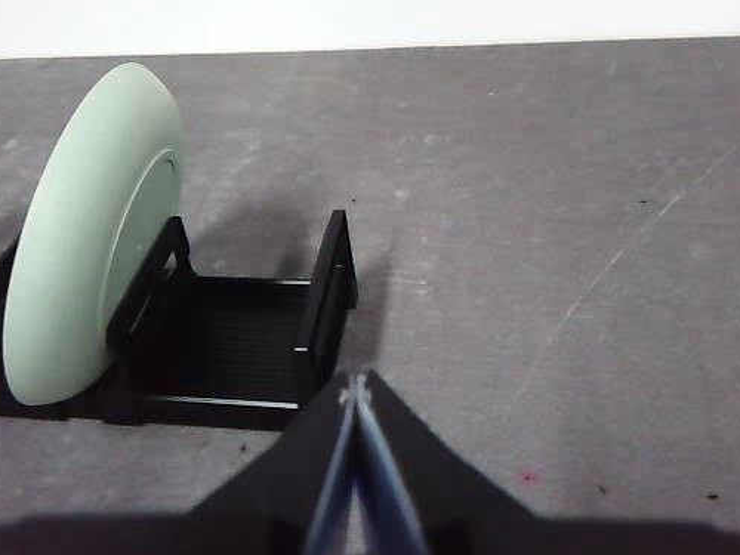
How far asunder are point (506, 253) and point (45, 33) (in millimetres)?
657

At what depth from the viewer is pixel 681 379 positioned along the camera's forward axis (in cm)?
39.8

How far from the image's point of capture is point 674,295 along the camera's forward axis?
44.5 cm

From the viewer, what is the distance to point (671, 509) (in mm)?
342

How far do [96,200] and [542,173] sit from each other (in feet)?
1.22

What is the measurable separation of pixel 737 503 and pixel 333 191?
0.36 metres

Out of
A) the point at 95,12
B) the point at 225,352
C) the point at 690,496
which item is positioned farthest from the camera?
the point at 95,12

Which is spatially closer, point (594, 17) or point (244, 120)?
point (244, 120)

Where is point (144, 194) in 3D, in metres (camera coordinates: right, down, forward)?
(-0.121, -0.044, 0.354)

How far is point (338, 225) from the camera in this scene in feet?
1.34

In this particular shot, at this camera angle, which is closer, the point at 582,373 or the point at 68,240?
the point at 68,240

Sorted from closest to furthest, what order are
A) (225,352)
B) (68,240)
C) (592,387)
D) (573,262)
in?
1. (68,240)
2. (592,387)
3. (225,352)
4. (573,262)

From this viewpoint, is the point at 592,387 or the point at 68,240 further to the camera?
the point at 592,387

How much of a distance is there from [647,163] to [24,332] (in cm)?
47.4

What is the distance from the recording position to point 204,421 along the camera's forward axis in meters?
0.40

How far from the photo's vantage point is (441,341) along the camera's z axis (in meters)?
0.43

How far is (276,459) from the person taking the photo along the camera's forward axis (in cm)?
9.3

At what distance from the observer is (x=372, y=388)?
4.71 inches

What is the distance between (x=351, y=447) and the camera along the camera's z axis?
0.12m

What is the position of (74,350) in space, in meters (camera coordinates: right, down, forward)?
(-0.148, 0.036, 0.334)

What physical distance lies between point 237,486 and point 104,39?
2.767ft

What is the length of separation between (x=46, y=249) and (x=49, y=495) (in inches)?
6.59

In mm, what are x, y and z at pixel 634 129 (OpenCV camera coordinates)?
(232, -131, 591)
